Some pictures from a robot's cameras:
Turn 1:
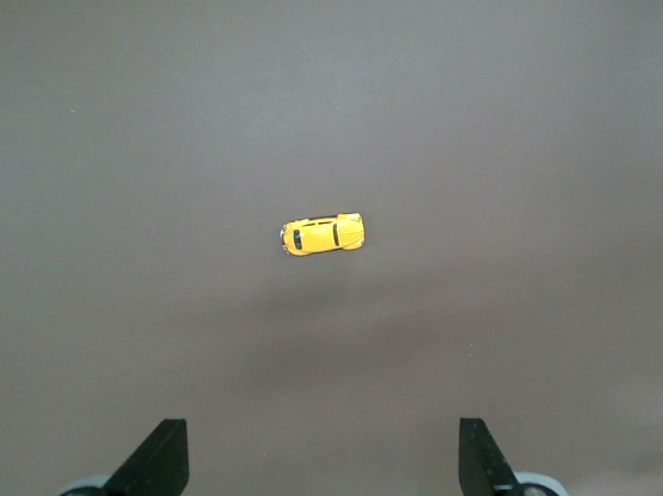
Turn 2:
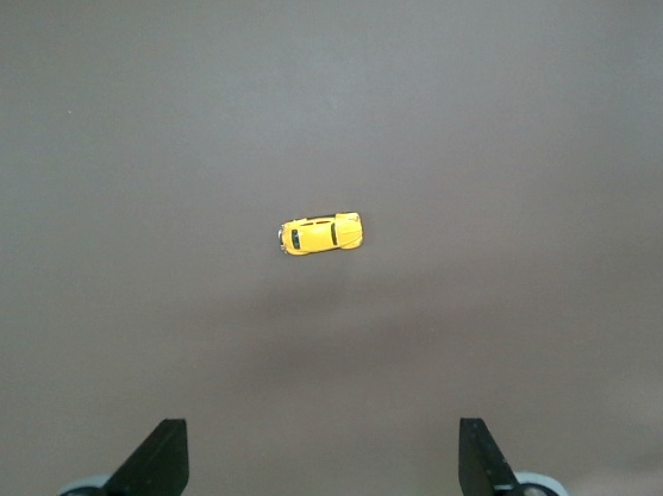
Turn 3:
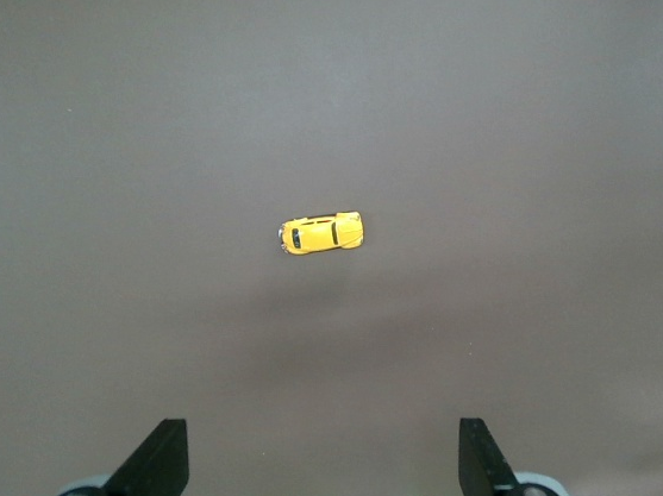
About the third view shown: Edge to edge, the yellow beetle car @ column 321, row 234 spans 4.5cm.
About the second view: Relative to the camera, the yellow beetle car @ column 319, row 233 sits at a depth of 59.5cm.
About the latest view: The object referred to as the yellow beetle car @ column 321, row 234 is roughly 10.7cm long.
